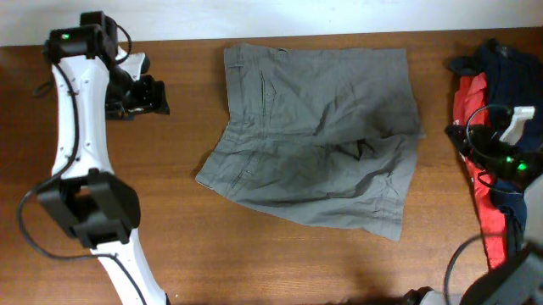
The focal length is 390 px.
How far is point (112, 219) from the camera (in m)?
0.535
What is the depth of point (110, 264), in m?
0.589
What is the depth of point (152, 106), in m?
0.723
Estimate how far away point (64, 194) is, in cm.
53.1
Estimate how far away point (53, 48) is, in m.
0.555
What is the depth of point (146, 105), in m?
0.718
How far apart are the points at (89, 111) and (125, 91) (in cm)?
16.6
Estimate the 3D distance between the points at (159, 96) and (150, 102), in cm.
3.0
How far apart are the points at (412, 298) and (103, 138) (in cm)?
59.5
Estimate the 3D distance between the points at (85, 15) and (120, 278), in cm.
43.4
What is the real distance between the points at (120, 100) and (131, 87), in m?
0.030
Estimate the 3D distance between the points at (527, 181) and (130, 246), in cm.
61.4
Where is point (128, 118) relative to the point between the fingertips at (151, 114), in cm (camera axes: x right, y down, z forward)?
-4.2, 0.9, -2.0
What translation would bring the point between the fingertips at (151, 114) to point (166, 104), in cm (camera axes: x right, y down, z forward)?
3.9, -1.9, -2.5
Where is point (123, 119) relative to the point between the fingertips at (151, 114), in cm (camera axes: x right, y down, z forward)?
-4.5, 1.4, -3.9
